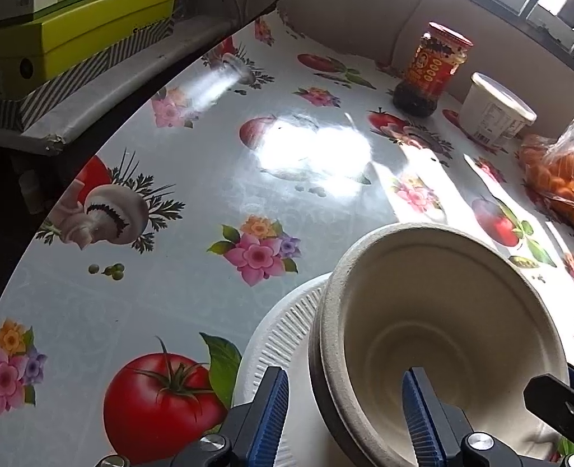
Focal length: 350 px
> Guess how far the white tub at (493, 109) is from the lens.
about 411 millimeters
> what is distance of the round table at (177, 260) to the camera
about 211 millimeters
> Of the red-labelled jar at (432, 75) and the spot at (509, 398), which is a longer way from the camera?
the red-labelled jar at (432, 75)
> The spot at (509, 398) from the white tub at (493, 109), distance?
about 427 millimeters
